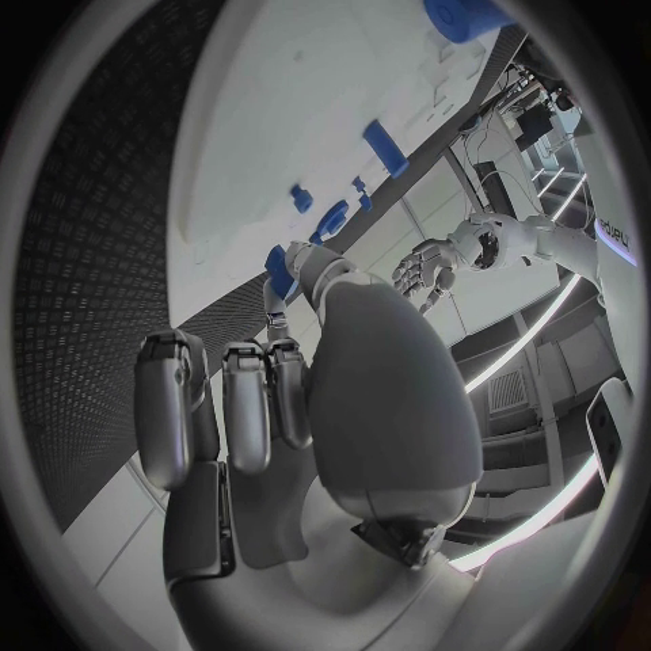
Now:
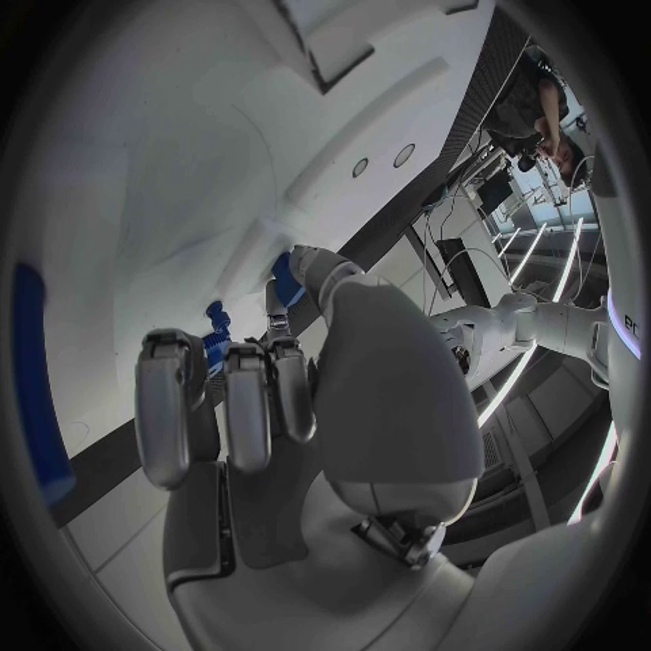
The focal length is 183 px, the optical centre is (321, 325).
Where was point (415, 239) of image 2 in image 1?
[454, 161]
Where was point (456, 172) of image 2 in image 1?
[488, 104]
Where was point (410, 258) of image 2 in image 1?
[448, 179]
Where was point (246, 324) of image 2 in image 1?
hidden
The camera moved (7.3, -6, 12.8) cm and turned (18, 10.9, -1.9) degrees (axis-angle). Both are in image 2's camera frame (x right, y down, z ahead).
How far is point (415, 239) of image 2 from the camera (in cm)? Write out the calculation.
In image 1: (454, 161)
Lens distortion: too large to triangulate
Depth ≈ 76.1 cm
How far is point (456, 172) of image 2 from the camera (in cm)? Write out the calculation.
In image 1: (488, 104)
Lens distortion: too large to triangulate
Depth ≈ 41.3 cm
